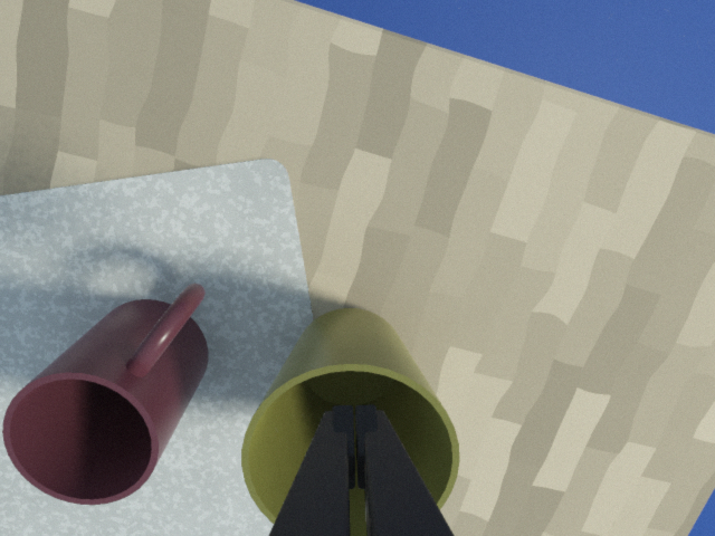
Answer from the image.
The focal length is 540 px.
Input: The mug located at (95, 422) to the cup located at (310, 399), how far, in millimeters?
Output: 114 mm
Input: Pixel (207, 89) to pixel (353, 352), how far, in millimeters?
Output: 154 mm
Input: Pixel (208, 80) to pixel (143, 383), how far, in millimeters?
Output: 151 mm
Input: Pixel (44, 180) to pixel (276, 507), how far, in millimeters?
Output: 205 mm
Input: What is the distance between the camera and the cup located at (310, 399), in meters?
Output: 0.311 m
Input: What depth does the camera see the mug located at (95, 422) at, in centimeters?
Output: 28.4 cm
